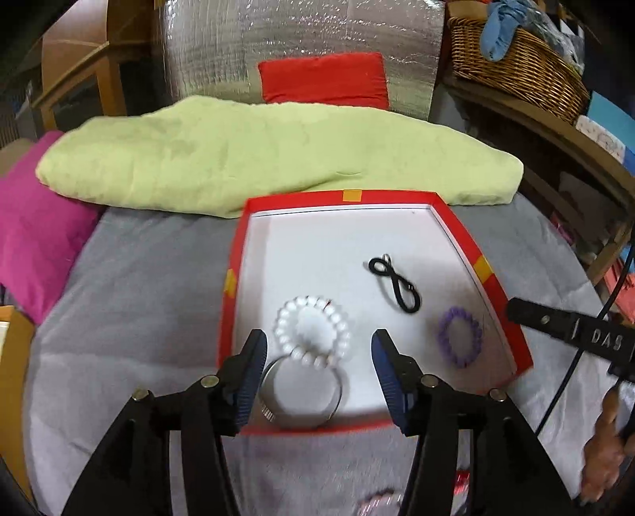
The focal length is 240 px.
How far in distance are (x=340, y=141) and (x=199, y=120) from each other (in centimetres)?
28.1

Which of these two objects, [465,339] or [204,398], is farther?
[465,339]

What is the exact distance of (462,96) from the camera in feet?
1.91

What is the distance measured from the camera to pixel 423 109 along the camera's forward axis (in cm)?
70.5

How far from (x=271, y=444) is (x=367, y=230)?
0.814 ft

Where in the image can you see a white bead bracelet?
(314,330)

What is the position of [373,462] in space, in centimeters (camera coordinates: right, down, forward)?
(4.1, 13.7, 13.4)

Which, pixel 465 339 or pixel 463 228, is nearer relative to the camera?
pixel 465 339

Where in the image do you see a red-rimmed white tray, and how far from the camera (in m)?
[490, 274], 0.215 m

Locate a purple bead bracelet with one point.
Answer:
(460, 335)

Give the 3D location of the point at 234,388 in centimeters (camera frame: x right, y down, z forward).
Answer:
(-2.9, 4.0, 7.5)

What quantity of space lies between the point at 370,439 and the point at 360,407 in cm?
2.7

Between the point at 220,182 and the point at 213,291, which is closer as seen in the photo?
the point at 213,291

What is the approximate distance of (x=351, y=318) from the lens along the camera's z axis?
211mm

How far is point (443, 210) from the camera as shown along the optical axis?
11.56 inches

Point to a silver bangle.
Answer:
[302, 397]

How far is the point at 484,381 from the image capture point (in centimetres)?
16.5

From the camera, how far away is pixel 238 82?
2.033ft

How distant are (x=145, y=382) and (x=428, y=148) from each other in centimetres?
49.1

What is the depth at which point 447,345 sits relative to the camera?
18.7 centimetres

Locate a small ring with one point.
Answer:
(393, 284)

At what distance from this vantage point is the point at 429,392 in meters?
0.07

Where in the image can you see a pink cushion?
(36, 226)
